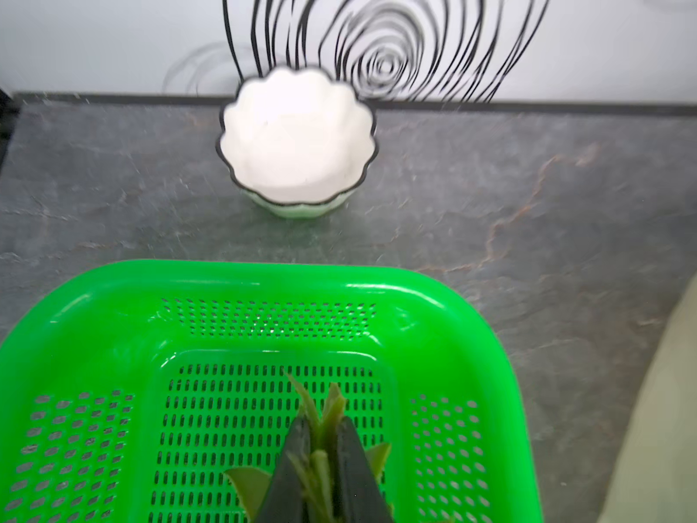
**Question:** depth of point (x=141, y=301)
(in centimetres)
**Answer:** 15.6 centimetres.

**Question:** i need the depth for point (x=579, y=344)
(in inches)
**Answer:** 11.1 inches.

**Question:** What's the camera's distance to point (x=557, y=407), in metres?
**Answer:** 0.262 metres.

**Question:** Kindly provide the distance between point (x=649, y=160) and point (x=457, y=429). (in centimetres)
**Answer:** 38.1 centimetres.

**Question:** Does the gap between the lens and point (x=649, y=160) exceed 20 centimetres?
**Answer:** Yes.

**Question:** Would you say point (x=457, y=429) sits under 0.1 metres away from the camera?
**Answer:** No.

